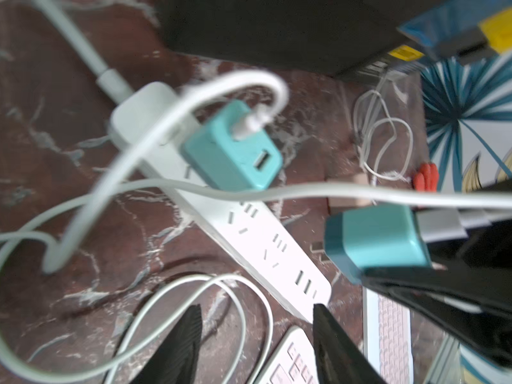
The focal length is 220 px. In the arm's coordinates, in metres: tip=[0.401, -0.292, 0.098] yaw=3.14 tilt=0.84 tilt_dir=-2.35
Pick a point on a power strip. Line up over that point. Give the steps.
Power strip: at (268, 238)
Where the gripper would land: (191, 275)
Offset right in the image: about 0.053 m
Offset up in the image: about 0.022 m
Image right, in the arm's axes = (cos(yaw), sin(yaw)) = (cos(3.14), sin(3.14)) = (-1.000, 0.002)
Image up, in the arm's axes = (-sin(yaw), cos(yaw)) = (-0.002, -1.000)
Move = offset right * image right + offset up * image up = 0.053 * (-1.000, 0.002) + 0.022 * (-0.002, -1.000) = (-0.053, -0.022) m
Target = tip + move = (0.401, -0.292) + (-0.053, -0.022) = (0.348, -0.314) m
Distance to move = sqrt((-0.053)^2 + (-0.022)^2) = 0.057 m
Lined up before moving (within 0.02 m)? 0.057 >= 0.02, so no
